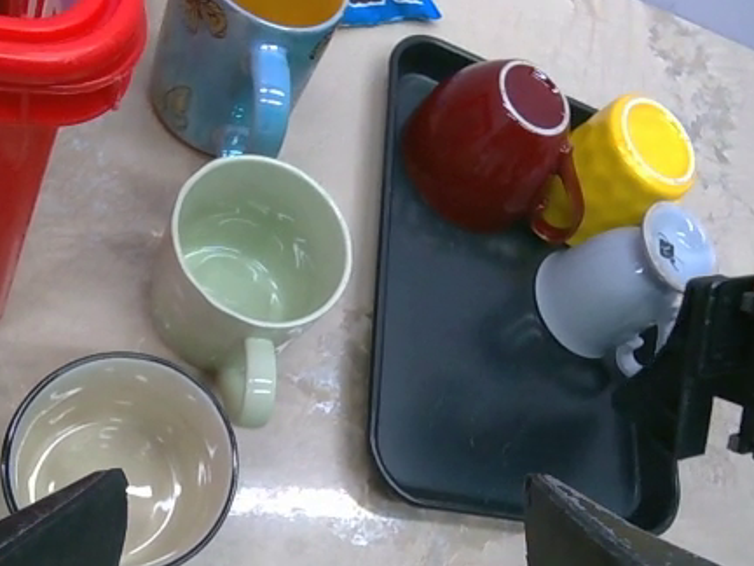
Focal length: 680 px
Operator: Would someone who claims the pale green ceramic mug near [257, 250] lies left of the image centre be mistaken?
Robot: No.
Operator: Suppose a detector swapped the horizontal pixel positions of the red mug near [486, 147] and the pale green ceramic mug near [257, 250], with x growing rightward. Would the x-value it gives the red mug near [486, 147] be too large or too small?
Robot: Too small.
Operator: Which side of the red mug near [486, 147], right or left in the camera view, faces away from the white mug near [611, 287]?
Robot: Left.
